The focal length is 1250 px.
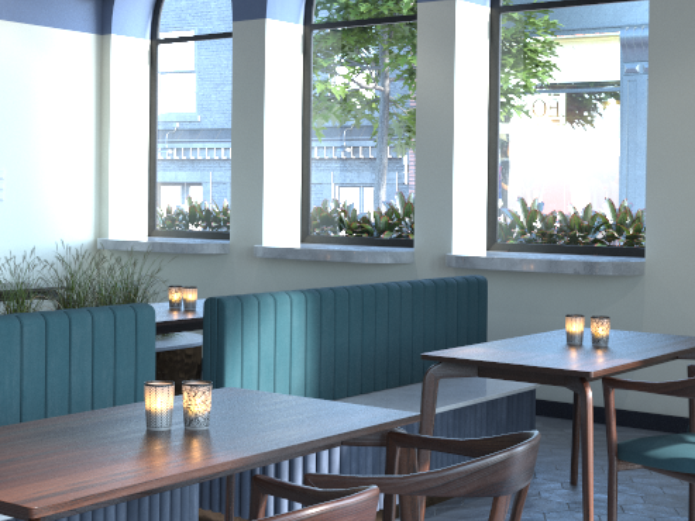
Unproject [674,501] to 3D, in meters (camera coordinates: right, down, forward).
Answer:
(1.47, 1.09, 5.87)

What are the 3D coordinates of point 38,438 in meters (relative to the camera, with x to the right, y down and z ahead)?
(-0.76, 0.44, 3.04)

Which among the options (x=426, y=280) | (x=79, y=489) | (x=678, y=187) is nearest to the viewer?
(x=79, y=489)

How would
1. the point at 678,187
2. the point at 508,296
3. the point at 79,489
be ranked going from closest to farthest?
the point at 79,489 < the point at 678,187 < the point at 508,296

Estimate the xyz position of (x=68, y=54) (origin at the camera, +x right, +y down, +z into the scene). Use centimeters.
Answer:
(-224, -166, 985)

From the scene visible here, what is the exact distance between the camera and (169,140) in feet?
34.2

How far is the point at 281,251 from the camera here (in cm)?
881

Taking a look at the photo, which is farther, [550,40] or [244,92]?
[244,92]

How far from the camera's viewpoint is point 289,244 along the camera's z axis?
9.38 metres

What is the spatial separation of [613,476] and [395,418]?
1.55 m

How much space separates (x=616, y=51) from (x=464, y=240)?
5.15 feet

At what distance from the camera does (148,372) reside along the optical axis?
4603 millimetres

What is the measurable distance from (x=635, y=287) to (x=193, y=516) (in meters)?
4.16

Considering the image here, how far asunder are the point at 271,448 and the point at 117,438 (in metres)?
0.39

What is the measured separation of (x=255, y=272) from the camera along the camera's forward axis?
932 cm

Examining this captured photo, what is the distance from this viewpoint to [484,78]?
867 cm

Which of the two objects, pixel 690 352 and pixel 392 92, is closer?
pixel 690 352

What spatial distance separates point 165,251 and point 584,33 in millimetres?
3432

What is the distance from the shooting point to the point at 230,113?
10049mm

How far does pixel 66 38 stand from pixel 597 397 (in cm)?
499

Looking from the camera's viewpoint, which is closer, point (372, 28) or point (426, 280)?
point (426, 280)

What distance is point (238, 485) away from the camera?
16.4ft

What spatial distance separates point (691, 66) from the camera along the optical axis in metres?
7.47
